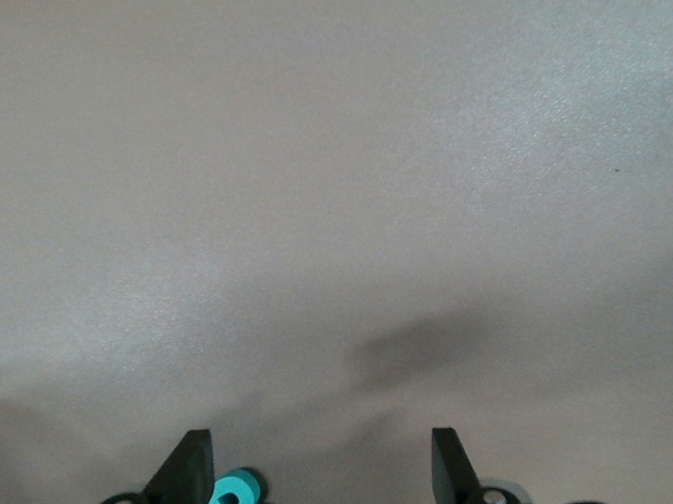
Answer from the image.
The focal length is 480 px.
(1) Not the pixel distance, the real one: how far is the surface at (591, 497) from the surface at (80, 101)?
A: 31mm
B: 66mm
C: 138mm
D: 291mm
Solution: D
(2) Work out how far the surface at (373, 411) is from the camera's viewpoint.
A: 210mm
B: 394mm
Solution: A
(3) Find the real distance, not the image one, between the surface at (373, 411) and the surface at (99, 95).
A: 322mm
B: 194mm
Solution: B
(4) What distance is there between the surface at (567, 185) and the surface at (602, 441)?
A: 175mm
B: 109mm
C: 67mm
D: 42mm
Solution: B
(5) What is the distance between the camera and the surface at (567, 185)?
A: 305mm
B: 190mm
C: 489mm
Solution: B
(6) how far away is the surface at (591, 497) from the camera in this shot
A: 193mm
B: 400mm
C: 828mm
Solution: A
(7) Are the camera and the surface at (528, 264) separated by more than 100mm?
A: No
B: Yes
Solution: B
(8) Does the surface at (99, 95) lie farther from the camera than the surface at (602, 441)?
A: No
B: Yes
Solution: B
